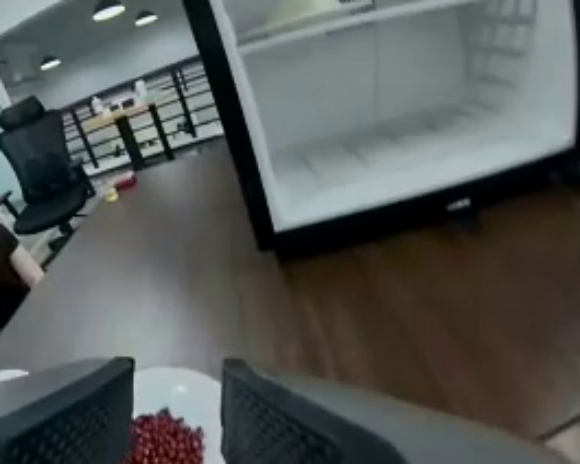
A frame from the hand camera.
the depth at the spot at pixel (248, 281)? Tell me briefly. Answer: Depth: 36.4 cm.
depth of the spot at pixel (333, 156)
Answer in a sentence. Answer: It's about 46.2 cm away.
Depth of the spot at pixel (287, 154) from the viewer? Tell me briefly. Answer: Close to 49.6 cm.
